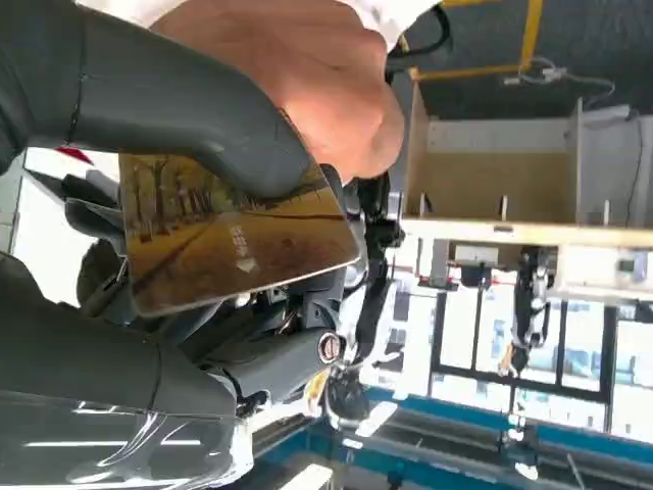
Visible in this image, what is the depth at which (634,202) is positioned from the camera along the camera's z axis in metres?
2.43

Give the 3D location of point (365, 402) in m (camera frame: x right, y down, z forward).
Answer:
(0.169, 0.691, 1.942)

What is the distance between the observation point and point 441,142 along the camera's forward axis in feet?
9.27

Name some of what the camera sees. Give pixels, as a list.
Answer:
- glossy yellow-brown picture card (233, 239)

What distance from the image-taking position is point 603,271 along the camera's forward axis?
2416mm

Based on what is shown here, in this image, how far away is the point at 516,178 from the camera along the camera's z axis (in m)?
2.63

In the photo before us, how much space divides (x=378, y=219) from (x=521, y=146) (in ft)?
4.16

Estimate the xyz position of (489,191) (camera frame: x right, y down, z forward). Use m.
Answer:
(0.948, -0.313, 2.652)

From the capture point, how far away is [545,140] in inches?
103.63

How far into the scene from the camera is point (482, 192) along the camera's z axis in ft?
8.74

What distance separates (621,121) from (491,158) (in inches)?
26.69

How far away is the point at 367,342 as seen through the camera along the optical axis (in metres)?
1.78

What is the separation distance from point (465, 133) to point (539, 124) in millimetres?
406

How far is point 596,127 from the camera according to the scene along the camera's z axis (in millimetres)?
2537
